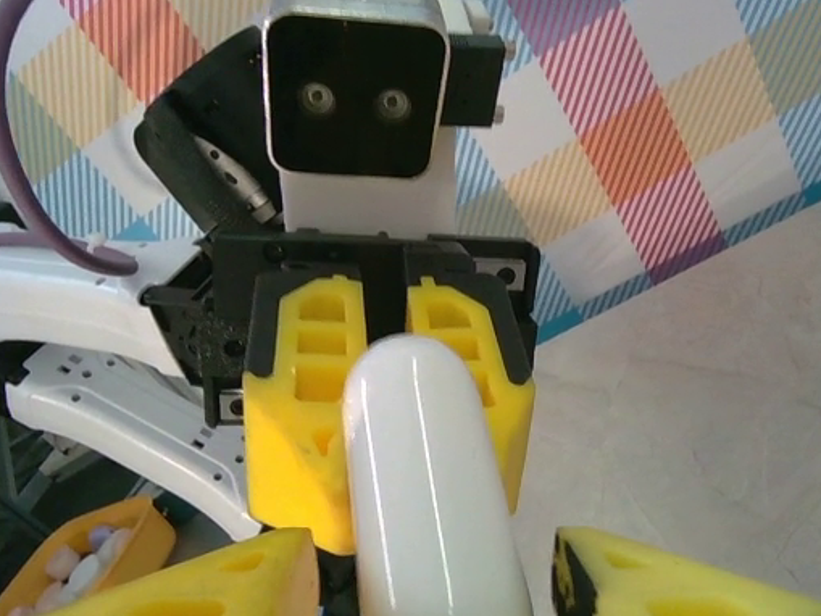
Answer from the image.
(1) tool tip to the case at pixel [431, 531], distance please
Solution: 1.1 cm
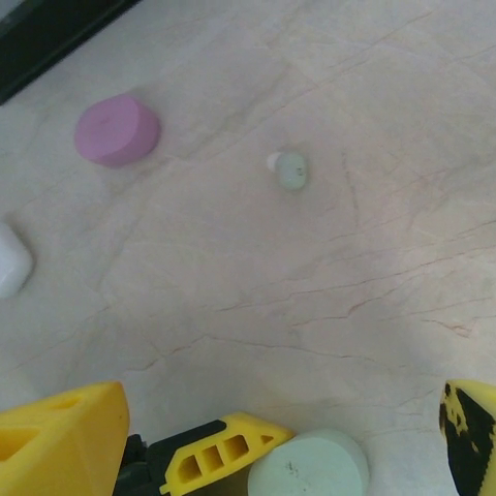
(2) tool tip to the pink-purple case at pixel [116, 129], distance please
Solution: 23.1 cm
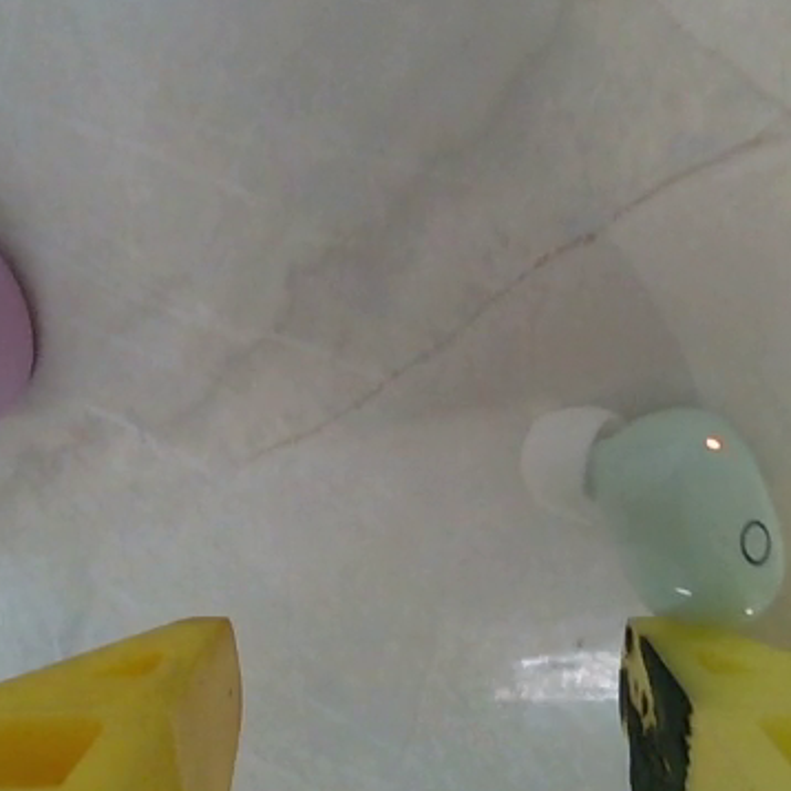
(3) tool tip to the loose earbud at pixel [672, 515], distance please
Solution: 3.0 cm
